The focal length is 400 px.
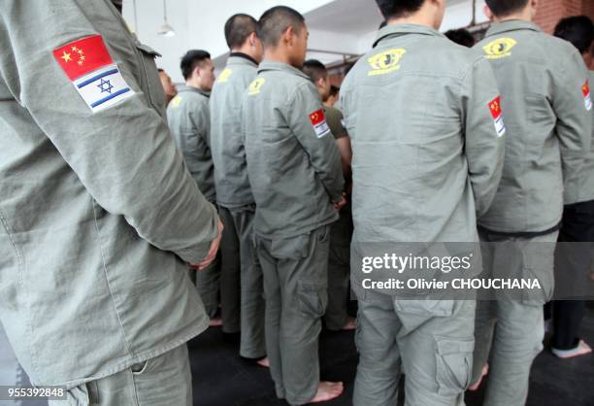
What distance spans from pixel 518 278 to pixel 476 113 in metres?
0.70

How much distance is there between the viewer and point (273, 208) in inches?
69.1

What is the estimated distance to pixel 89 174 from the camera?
2.17 ft

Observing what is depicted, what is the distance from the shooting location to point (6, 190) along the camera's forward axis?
0.69 m

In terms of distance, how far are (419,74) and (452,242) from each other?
0.51 m

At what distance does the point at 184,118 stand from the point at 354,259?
1.58 meters

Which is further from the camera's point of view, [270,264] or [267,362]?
[267,362]

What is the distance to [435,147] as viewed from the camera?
1.16 meters

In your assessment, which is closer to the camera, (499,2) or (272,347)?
(499,2)

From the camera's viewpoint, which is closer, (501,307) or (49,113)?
(49,113)

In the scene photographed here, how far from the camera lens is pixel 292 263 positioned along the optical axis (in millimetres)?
1749

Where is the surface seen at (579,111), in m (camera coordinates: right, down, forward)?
(1.00, -0.32, 1.40)

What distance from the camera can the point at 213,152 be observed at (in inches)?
87.2

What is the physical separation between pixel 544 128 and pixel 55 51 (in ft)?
4.84

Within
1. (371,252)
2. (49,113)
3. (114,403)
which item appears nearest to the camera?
(49,113)

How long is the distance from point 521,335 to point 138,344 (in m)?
1.37

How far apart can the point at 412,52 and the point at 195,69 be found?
6.34 ft

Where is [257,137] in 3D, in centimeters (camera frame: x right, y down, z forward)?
(-17, -28, 172)

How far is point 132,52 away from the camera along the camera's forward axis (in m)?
0.78

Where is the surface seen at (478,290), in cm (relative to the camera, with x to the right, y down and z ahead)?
(70, 34, 152)

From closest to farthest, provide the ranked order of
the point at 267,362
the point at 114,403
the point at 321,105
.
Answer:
1. the point at 114,403
2. the point at 321,105
3. the point at 267,362

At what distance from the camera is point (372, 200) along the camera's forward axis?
1.30 metres

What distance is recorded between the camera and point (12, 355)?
238cm
